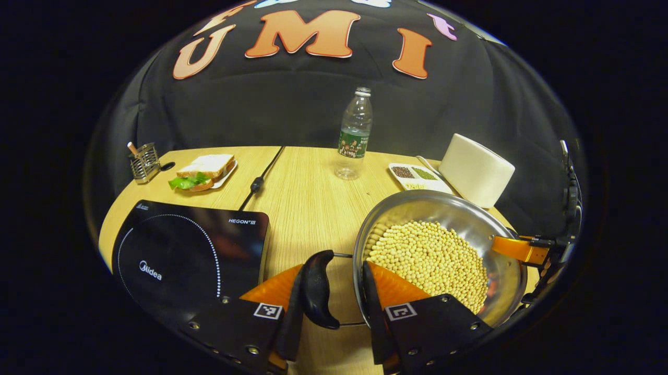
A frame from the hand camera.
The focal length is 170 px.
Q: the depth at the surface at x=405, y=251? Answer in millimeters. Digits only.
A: 199
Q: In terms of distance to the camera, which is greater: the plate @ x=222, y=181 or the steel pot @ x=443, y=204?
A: plate
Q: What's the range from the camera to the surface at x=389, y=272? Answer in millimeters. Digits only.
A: 116
